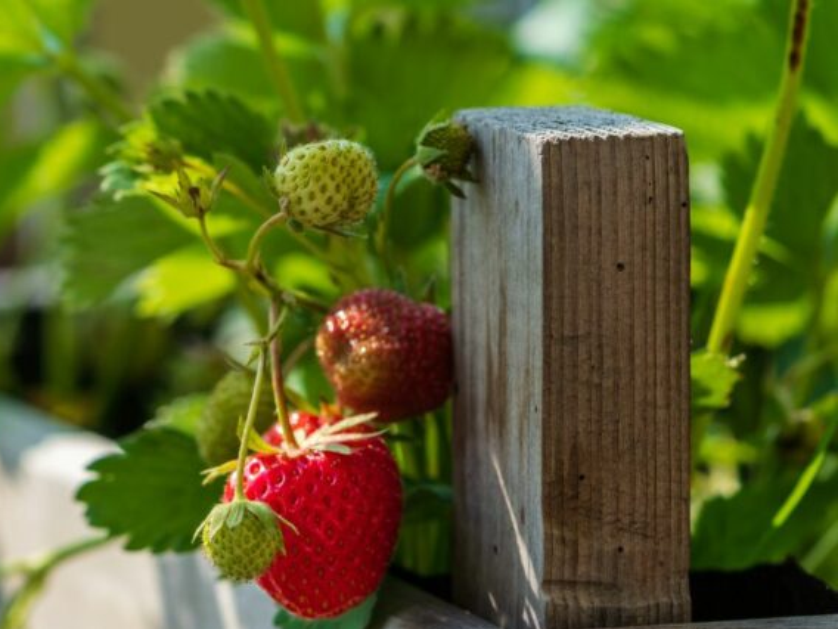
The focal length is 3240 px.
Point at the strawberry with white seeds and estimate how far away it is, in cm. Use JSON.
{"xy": [328, 514], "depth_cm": 59.3}
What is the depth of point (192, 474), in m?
0.645
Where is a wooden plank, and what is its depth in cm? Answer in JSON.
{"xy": [574, 372], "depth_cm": 58.1}
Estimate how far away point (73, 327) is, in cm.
98.3
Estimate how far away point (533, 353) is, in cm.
58.2
